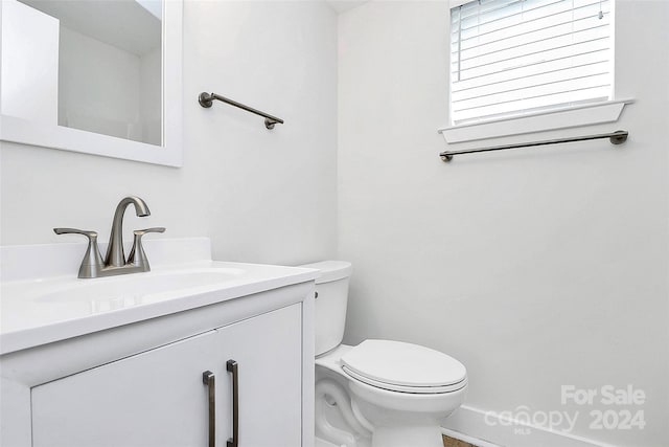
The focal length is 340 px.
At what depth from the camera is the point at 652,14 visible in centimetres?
120

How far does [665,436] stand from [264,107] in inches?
75.5

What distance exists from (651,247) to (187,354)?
152 cm

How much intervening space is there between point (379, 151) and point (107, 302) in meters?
1.46

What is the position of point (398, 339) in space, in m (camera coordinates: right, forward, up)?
(0.32, 1.70, -0.58)

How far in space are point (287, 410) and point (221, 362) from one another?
276mm

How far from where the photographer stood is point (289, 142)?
61.1 inches

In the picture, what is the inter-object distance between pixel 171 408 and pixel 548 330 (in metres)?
1.39

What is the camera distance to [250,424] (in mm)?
724

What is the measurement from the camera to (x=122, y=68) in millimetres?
978

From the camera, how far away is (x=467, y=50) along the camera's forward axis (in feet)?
5.13

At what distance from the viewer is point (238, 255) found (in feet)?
4.24

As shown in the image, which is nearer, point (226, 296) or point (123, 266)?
point (226, 296)

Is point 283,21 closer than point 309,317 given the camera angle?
No

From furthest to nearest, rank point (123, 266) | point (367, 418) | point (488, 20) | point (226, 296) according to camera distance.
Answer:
point (488, 20) → point (367, 418) → point (123, 266) → point (226, 296)

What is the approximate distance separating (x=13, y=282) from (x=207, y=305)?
1.58 ft

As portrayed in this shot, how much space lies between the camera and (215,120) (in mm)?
1219

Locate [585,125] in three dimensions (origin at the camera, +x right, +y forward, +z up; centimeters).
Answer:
(95, 129, 37)

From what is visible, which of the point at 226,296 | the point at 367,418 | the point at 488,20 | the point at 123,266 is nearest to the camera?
the point at 226,296

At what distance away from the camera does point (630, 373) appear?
1.24m

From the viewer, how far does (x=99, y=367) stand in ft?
1.59

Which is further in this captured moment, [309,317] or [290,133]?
[290,133]

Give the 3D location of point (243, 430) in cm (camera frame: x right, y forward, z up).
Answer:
(-19, 71, -43)
